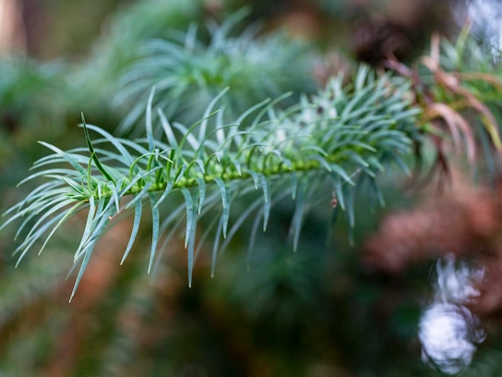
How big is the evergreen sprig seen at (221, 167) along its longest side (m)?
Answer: about 0.170 meters
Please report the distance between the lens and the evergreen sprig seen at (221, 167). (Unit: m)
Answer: about 0.325 meters
